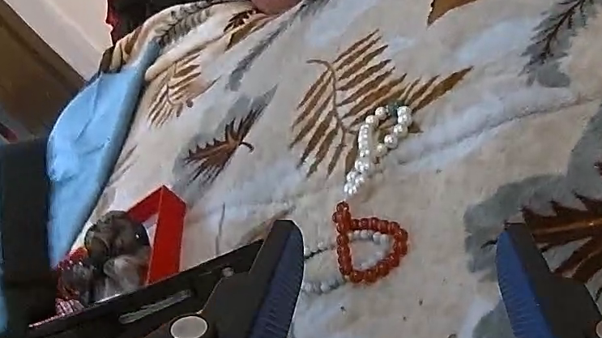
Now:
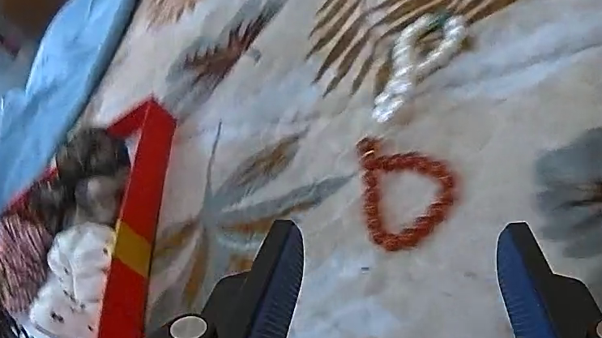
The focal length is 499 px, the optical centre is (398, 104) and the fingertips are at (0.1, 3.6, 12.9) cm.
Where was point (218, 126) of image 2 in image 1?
[222, 209]
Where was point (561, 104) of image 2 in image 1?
[483, 169]
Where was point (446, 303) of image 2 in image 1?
[404, 327]
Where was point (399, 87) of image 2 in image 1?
[362, 166]
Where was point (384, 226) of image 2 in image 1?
[356, 275]
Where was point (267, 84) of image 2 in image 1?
[259, 171]
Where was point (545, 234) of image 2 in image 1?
[469, 267]
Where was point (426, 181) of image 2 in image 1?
[385, 237]
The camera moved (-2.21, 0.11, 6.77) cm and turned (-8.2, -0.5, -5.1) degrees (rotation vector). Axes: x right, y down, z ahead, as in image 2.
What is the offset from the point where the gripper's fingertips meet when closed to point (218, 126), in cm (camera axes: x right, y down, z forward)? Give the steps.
Same point in image 1: (222, 209)
Lens distortion: too large to triangulate
Depth ≈ 32.2 cm
Right of the camera ≈ -12.2 cm
Down from the camera ≈ 1.5 cm
Offset = (right, down, depth) - fingertips = (-12.2, 1.5, 32.2) - (0.1, 3.6, 12.9) = (-12.3, -2.1, 19.3) cm
Between the fingers? no
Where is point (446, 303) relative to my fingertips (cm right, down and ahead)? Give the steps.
Same point in image 1: (404, 327)
Lens distortion: too large to triangulate
Depth ≈ 17.9 cm
Right of the camera ≈ 1.9 cm
Down from the camera ≈ 7.6 cm
Offset = (right, down, depth) - fingertips = (1.9, 7.6, 17.9) - (0.1, 3.6, 12.9) = (1.8, 4.0, 5.0) cm
Between the fingers? no
